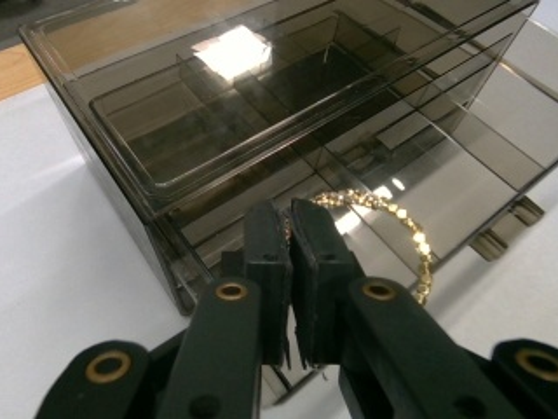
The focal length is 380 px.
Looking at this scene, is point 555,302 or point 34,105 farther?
point 34,105

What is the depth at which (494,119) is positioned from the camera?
0.317 metres

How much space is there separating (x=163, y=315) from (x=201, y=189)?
110 mm

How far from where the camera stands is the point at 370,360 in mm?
64

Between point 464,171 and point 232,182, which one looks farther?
point 464,171

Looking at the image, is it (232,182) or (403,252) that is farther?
(403,252)

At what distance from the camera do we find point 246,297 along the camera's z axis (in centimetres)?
6.9

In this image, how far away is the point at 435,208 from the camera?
10.38 inches

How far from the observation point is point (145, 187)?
0.403 ft

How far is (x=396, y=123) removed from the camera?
8.27 inches

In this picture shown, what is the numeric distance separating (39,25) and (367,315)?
0.636ft

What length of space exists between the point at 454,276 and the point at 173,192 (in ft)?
0.612

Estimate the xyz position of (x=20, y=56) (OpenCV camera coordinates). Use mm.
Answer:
(-243, -144, 332)

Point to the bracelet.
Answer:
[400,229]

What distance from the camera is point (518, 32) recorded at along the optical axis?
0.753 ft

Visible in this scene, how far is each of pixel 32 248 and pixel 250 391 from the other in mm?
222

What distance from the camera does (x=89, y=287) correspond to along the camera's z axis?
20.8cm

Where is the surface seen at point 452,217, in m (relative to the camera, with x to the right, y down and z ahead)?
(0.114, 0.005, 0.262)
